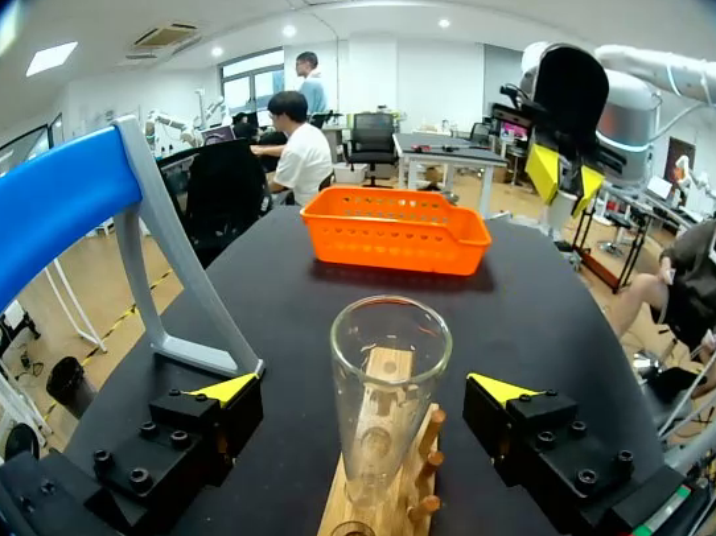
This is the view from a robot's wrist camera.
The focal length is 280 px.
the surface at (260, 205) observed depth (cm) = 107.1
the surface at (345, 243) camera depth (cm) = 43.0
estimated 3D distance, the surface at (427, 284) to the surface at (345, 243) (cm) = 13.9
spatial distance the surface at (260, 205) to the surface at (500, 130) (cm) = 454.6
depth to the surface at (243, 164) (cm) = 94.5
the surface at (427, 284) depth (cm) = 40.8
far object the surface at (500, 130) vs the surface at (525, 202) = surface at (500, 130)
